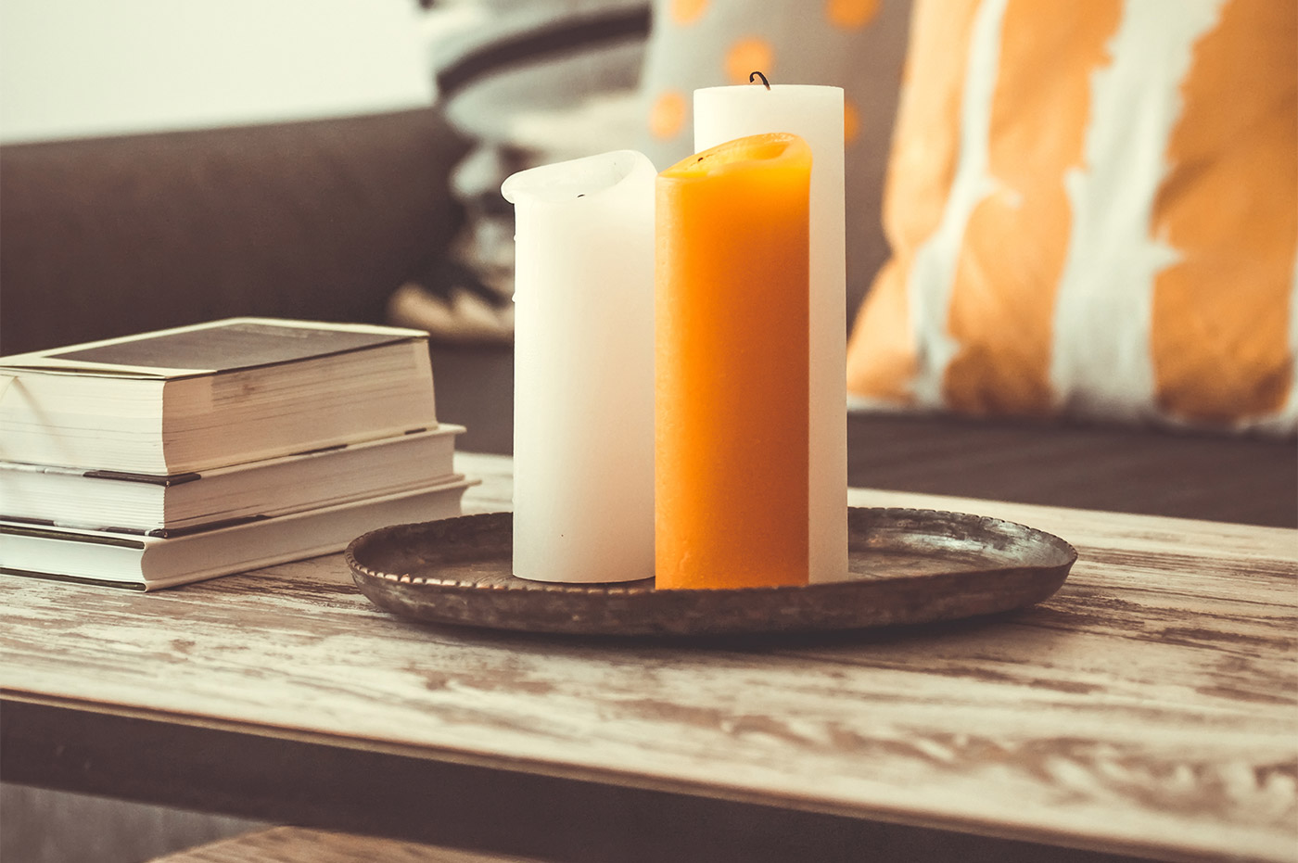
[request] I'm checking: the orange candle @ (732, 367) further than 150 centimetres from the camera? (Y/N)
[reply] N.
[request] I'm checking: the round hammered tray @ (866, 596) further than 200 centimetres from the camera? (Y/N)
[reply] N.
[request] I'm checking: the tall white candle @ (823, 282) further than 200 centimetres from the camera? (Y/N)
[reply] N.
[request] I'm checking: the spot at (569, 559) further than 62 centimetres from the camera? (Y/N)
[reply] Y.
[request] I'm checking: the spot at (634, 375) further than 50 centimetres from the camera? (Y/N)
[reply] Y.
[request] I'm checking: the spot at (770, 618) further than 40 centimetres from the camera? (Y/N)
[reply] Y.
